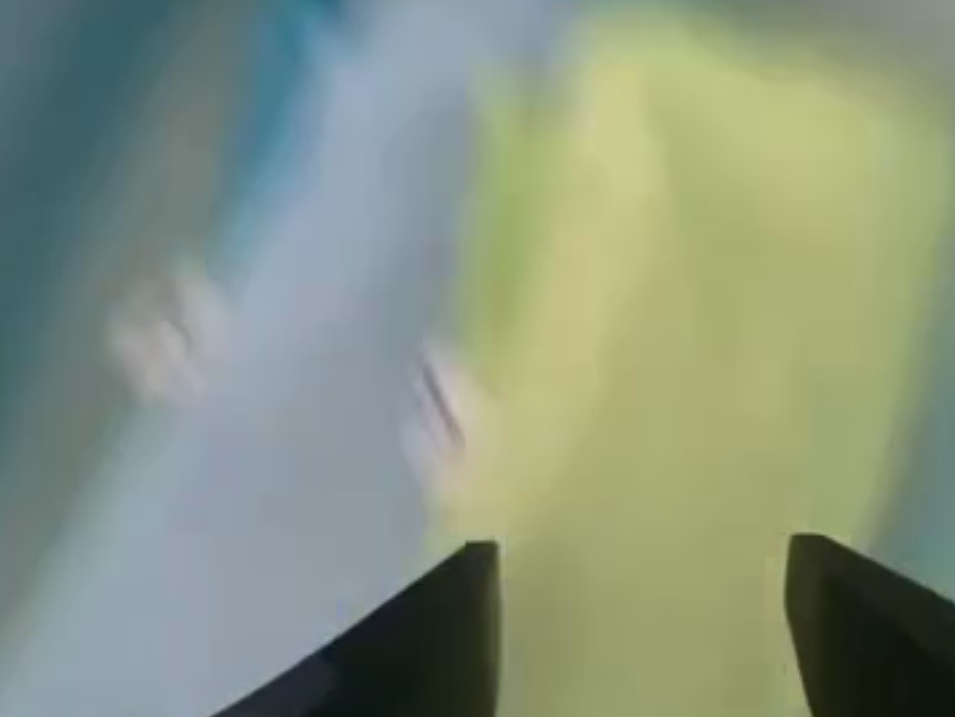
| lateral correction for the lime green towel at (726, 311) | 2.4 centimeters to the right |
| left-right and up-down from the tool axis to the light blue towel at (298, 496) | 6.7 centimeters to the left and 2.4 centimeters down |
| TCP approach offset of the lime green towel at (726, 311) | 7.8 centimeters |
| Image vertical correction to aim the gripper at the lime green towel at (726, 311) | Up |
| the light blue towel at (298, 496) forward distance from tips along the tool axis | 7.6 centimeters |
